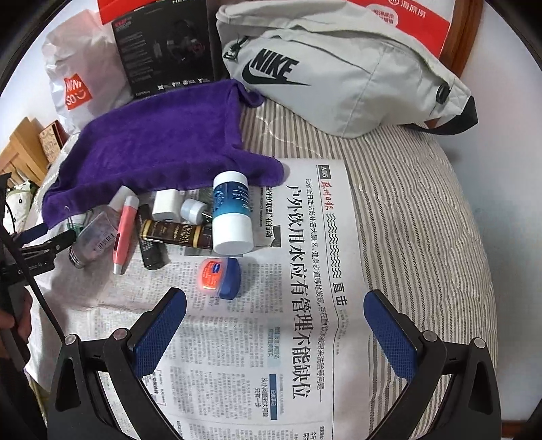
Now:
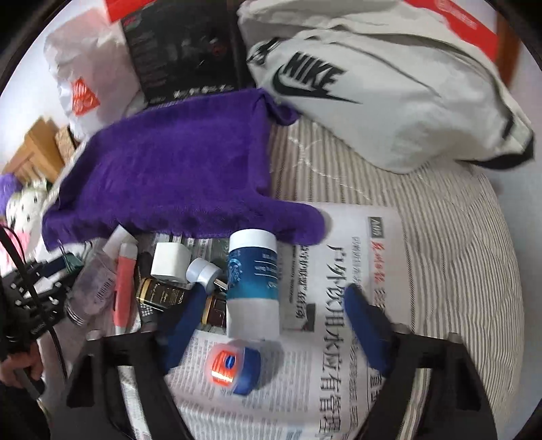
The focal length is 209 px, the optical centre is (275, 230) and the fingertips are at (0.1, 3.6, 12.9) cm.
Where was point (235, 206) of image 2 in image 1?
[218, 158]
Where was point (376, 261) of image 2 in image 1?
[325, 195]
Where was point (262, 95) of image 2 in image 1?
[234, 84]
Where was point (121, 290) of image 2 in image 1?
[123, 232]
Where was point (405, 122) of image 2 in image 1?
[344, 95]
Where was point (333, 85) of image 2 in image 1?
[290, 73]
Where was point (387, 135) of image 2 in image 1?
[332, 107]
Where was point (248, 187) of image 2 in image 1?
[226, 145]
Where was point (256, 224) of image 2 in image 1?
[233, 171]
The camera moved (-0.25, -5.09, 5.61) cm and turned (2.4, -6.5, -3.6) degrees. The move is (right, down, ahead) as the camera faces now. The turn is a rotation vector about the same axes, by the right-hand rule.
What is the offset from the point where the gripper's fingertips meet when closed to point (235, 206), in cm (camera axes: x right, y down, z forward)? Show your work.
In image 1: (218, 158)
Lens distortion: too large to triangulate
Estimated depth ≈ 15.2 cm
Right of the camera = (x − centre x) × depth ÷ focal length = (235 − 275) × 15.2 ÷ 209 = -2.9 cm
Down from the camera = (y − centre y) × depth ÷ focal length = (206 − 230) × 15.2 ÷ 209 = -1.7 cm
Offset = (right, down, depth) − fingertips = (-2.9, -1.7, 15.2) − (0.1, 3.6, 12.9) = (-3.0, -5.3, 2.3) cm
Is that point where the fingertips would close? no
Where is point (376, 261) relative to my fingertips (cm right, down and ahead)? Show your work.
In image 1: (325, 195)
Lens distortion: too large to triangulate
Estimated depth ≈ 15.7 cm
Right of the camera ≈ 8.4 cm
Down from the camera ≈ 2.6 cm
Offset = (right, down, depth) − fingertips = (8.4, 2.6, 15.7) − (0.1, 3.6, 12.9) = (8.3, -1.0, 2.8) cm
Is that point where the fingertips would close? no
